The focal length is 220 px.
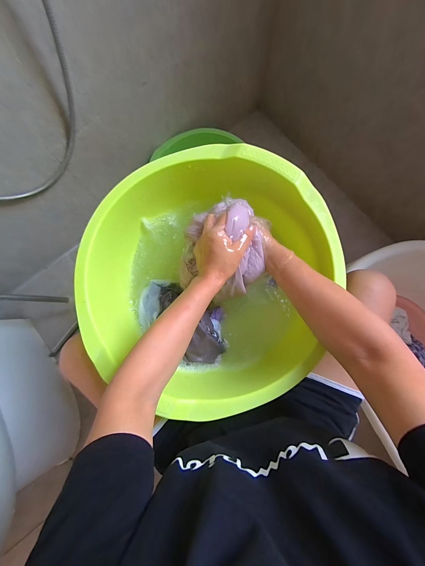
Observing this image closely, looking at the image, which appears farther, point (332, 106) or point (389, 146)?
point (332, 106)

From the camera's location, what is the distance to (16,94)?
1.470 ft

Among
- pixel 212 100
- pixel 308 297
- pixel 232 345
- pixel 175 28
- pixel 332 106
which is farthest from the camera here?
pixel 212 100

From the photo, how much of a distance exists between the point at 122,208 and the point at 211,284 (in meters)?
0.233

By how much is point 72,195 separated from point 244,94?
2.467ft

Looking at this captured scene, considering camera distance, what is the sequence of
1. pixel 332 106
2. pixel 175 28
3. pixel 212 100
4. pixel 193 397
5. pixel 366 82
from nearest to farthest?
pixel 193 397
pixel 175 28
pixel 366 82
pixel 332 106
pixel 212 100

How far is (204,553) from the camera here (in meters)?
0.152

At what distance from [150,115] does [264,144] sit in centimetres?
49.3

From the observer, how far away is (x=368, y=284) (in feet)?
1.432

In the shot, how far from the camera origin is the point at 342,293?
0.305 m

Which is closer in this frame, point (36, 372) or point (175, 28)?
point (175, 28)

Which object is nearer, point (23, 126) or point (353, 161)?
point (23, 126)

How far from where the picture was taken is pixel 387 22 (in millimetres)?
496

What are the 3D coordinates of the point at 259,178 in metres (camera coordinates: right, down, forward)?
(0.086, -0.193, 0.414)

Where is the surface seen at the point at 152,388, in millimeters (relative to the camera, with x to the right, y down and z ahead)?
(-75, 130, 277)

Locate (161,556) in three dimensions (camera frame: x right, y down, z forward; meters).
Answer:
(-0.035, 0.187, 0.153)

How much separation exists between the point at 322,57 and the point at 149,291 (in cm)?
82.6

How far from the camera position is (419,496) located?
0.156 meters

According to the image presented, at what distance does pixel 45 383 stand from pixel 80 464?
29.60 inches

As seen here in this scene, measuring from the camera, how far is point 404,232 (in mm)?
812

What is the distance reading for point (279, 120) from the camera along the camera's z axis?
3.009ft

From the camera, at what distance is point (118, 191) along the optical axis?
402mm

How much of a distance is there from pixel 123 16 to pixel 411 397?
2.577ft
